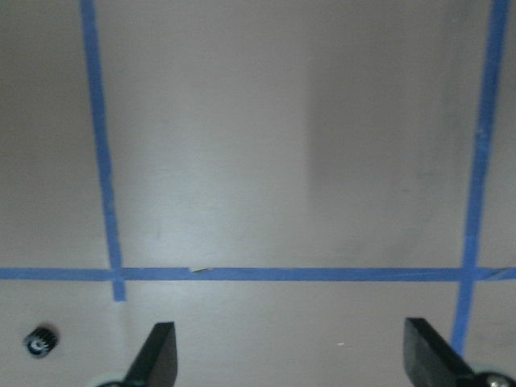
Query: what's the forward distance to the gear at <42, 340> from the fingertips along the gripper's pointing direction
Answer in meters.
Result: Roughly 0.123 m ahead of the tips.
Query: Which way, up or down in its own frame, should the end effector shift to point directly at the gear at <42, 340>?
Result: Move down.
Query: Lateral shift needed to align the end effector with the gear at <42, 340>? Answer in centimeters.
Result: Approximately 18.2 cm to the left.
